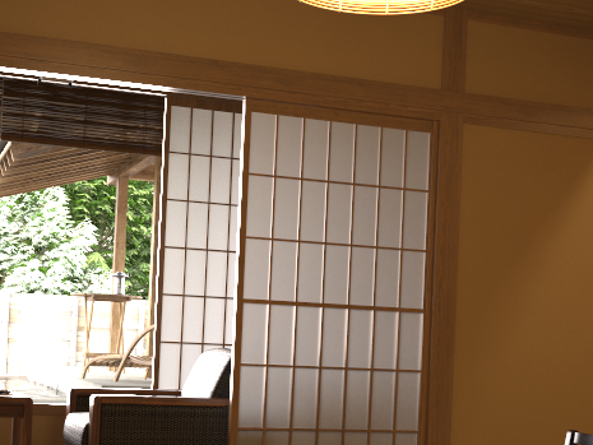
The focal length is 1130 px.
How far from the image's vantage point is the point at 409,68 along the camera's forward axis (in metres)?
5.58

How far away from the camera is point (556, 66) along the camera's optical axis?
587 cm

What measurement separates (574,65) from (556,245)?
93 cm

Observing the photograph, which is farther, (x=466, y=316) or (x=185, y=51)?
(x=466, y=316)

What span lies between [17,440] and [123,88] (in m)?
2.21

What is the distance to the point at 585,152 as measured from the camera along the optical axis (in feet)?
19.3

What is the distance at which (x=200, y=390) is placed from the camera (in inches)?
227

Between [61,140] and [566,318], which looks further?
[61,140]

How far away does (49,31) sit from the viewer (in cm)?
500

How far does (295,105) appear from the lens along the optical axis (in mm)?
5394

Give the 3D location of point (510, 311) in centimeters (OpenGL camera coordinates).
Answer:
(108, -45, -565)

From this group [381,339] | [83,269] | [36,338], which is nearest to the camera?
[381,339]

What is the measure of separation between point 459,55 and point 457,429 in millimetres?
1843

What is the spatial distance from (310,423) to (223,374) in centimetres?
270

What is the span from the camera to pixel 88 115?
6.79 m

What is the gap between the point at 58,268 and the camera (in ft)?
57.5

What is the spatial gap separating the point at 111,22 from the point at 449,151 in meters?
1.73

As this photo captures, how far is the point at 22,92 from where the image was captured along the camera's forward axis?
21.9 feet

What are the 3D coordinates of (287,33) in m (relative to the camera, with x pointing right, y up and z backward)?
(-0.04, 0.88, -5.38)

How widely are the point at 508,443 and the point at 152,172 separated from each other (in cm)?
661

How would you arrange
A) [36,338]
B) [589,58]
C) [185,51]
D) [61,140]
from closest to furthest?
[185,51] < [589,58] < [61,140] < [36,338]

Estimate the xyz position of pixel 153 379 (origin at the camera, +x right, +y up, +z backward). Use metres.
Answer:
(-0.85, -0.94, -6.71)

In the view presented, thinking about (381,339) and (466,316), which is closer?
(466,316)
